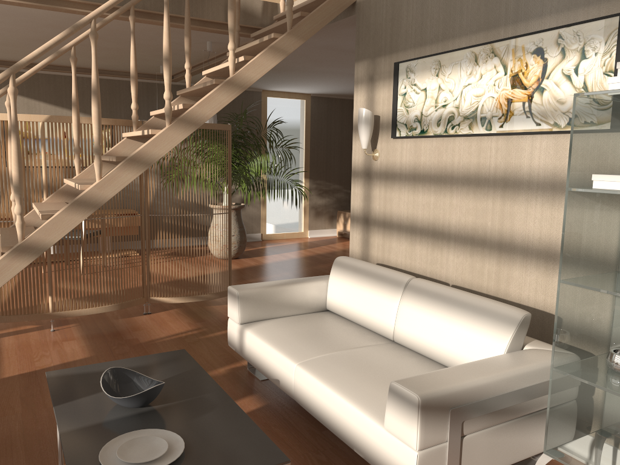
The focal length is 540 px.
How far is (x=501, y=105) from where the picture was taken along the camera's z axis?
9.19ft

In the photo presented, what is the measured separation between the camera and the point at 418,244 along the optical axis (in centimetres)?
344

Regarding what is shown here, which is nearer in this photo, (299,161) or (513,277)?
(513,277)

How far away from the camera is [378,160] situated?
375 cm

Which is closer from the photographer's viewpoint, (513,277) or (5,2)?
(513,277)

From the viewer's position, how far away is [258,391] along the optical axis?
316cm

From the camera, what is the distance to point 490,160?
114 inches

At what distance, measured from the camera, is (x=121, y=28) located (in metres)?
4.81

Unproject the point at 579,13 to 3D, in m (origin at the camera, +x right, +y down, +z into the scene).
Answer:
(1.21, -0.99, 2.41)

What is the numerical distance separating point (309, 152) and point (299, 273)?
324 cm

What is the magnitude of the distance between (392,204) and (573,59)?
1480 millimetres

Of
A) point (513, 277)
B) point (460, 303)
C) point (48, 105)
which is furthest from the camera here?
point (48, 105)

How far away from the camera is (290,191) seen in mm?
8951

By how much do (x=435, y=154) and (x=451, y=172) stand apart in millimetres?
179

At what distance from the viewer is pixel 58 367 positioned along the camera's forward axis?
3.47m

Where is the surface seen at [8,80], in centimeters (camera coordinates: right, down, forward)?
(-378, -190, 673)

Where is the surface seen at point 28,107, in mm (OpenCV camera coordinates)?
(-3610, -1601, 6877)

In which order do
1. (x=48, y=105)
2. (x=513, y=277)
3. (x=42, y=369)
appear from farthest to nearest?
(x=48, y=105) > (x=42, y=369) > (x=513, y=277)

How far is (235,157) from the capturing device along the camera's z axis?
6.91m

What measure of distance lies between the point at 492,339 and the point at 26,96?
668cm

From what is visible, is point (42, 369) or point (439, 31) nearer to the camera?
point (439, 31)

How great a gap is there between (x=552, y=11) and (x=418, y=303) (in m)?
1.54

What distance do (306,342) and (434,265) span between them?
0.99 meters
